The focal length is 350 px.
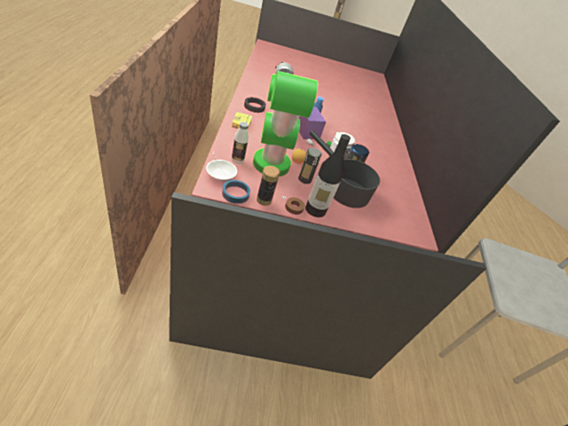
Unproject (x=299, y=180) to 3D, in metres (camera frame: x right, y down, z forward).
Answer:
(0.058, -0.121, 1.316)

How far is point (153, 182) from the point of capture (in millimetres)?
1605

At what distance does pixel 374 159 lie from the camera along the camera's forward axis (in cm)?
156.0

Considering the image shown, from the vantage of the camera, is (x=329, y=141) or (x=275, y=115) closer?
(x=275, y=115)

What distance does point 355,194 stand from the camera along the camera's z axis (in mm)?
1238

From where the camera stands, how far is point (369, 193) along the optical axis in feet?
4.082

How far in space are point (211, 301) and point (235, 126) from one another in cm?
70.9

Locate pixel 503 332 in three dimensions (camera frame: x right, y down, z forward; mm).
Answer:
(1195, 649, 1923)

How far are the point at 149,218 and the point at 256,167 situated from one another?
69.3cm

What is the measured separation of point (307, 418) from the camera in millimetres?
1388

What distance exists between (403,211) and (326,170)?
43.3cm

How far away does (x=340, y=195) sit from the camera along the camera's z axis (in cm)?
126.7

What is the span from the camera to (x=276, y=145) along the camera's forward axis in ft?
4.052

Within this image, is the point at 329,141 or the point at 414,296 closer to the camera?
the point at 414,296

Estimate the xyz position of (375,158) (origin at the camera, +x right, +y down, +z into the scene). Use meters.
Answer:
(0.407, -0.242, 1.567)

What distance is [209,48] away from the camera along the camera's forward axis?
6.976 ft

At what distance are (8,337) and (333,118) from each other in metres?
1.645

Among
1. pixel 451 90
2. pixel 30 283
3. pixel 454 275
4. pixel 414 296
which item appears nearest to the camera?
pixel 454 275

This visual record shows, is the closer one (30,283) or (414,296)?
(414,296)

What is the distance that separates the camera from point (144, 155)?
4.589 ft

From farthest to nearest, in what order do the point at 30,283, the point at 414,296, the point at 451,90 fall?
the point at 30,283
the point at 451,90
the point at 414,296

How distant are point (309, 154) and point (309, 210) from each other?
198 millimetres

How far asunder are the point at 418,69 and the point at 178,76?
1174 millimetres
